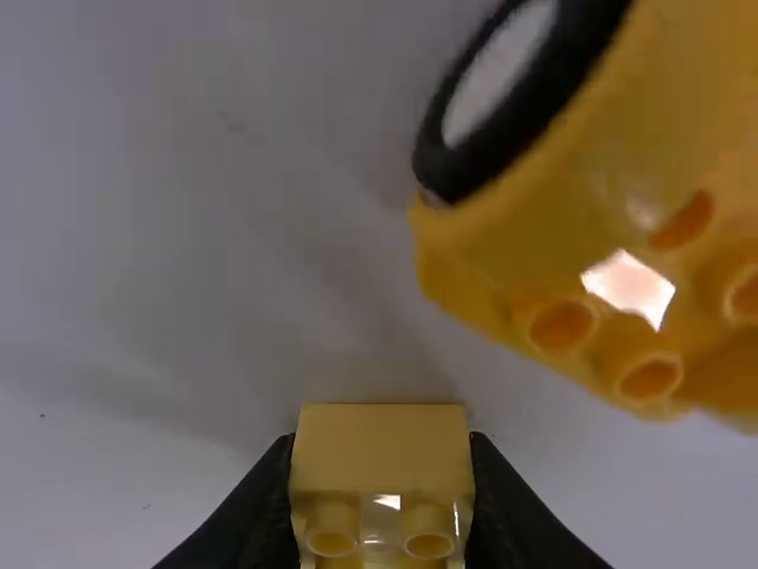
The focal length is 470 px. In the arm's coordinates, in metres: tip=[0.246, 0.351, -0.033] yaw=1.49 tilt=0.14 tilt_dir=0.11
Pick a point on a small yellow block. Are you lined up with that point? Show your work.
Small yellow block: at (379, 458)
Going straight down, the gripper lands at: (383, 460)
Error right in the image: about -0.001 m
Error up in the image: about 0.013 m
Image right, in the arm's axes = (cos(yaw), sin(yaw)) = (cos(1.49), sin(1.49)) = (0.081, 0.997)
Image up, in the arm's axes = (-sin(yaw), cos(yaw)) = (-0.997, 0.081)
Move = error right * image right + error up * image up = -0.001 * (0.081, 0.997) + 0.013 * (-0.997, 0.081) = (-0.013, 0.000) m
Target = tip + move = (0.246, 0.351) + (-0.013, 0.000) = (0.233, 0.351) m
Length of the move = sqrt((-0.013)^2 + 0.000^2) = 0.013 m
Lined up (within 0.02 m)? 0.013 < 0.02, so yes
